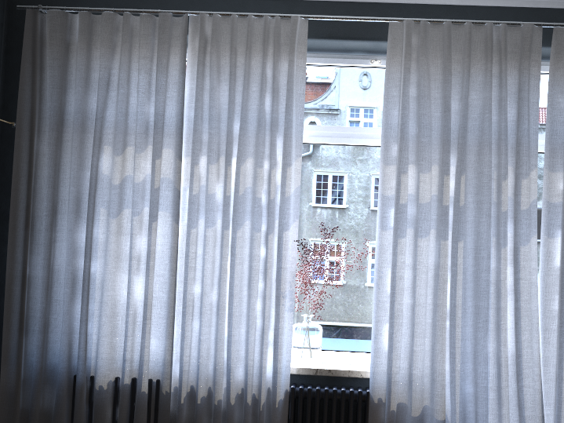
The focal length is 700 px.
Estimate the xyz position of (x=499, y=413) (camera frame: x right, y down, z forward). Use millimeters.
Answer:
(1145, 1066, 3567)

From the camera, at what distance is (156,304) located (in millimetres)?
3870

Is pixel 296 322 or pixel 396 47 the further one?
pixel 296 322

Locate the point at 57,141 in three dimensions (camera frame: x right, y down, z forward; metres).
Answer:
(-1.25, -0.39, 3.97)

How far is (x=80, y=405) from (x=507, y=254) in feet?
8.04

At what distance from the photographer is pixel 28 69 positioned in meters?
4.01

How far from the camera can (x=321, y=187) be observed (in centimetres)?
421

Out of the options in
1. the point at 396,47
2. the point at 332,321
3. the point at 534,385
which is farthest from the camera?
the point at 332,321

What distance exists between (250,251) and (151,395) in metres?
0.97

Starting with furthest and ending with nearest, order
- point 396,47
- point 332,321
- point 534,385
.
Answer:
point 332,321 → point 396,47 → point 534,385

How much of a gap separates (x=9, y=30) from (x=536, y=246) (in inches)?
129

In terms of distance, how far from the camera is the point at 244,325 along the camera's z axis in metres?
3.79

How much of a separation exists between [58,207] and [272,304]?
1.32m

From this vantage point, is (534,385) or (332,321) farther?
(332,321)

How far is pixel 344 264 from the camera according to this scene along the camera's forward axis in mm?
4155

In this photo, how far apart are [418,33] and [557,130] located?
36.4 inches

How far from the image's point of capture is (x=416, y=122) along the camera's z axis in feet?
12.5

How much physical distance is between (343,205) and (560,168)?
1247mm

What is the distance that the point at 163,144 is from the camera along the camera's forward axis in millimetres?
3948

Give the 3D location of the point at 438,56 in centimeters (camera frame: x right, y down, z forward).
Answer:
(86, -85, 384)

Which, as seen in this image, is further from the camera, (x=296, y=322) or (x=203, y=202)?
(x=296, y=322)

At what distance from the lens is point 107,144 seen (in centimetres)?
398

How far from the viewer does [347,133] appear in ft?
13.8
